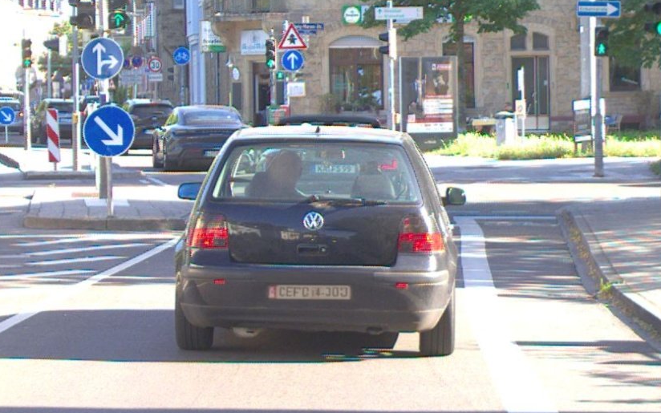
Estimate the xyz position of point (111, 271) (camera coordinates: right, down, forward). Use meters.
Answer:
(-1.91, 0.56, 23.99)

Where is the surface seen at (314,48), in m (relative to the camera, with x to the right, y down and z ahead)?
(-0.44, -4.33, 75.66)

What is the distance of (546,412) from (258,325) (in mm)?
2518

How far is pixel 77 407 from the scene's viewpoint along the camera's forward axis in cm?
1368

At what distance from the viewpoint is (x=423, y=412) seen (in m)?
13.7

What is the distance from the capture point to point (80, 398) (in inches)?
560

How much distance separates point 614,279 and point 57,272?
4898 mm

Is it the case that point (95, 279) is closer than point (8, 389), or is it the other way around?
point (8, 389)

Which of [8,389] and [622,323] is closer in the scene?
[8,389]

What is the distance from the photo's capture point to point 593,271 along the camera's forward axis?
2535 centimetres

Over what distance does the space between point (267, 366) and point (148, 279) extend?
7.21m

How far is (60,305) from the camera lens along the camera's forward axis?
66.1 ft

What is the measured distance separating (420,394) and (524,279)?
31.4 feet

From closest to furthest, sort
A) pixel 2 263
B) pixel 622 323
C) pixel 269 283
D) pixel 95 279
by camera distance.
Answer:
pixel 269 283 < pixel 622 323 < pixel 95 279 < pixel 2 263

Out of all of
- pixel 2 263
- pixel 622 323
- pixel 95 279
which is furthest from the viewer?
pixel 2 263

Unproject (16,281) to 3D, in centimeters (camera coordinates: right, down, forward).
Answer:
(-261, 62, 2286)

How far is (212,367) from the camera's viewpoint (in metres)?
16.0

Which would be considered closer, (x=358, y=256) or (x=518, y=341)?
(x=358, y=256)

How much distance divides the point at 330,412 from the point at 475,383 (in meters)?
1.81

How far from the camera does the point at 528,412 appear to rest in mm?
13862

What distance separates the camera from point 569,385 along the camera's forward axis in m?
15.3

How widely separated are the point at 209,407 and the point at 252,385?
111 cm

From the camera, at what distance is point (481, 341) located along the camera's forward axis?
59.7ft
